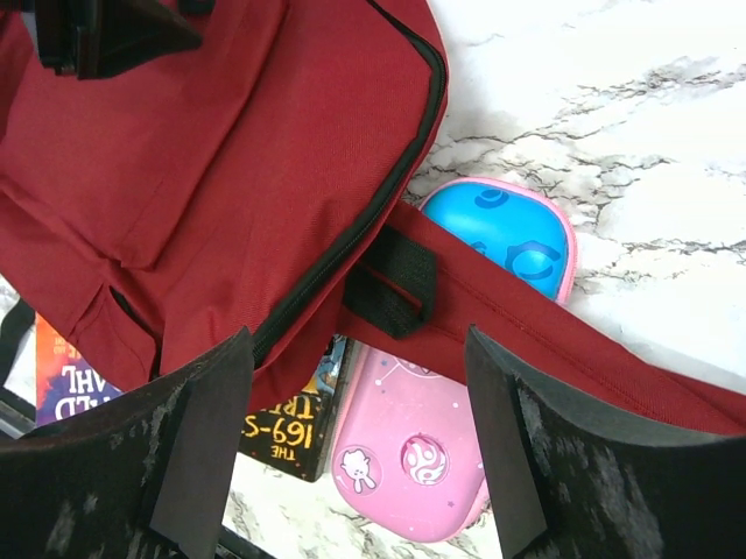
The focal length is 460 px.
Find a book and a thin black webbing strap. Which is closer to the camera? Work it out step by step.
Book: pixel (288, 437), depth ≈ 32.7 cm
Thin black webbing strap: pixel (389, 285), depth ≈ 25.7 cm
Depths: 25.7 < 32.7
Closer: thin black webbing strap
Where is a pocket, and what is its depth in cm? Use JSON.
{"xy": [107, 156], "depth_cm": 35.3}
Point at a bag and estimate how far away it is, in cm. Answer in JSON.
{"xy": [159, 192], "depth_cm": 33.5}
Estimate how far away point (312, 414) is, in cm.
32.0
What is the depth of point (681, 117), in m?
0.253
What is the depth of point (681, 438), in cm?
6.2
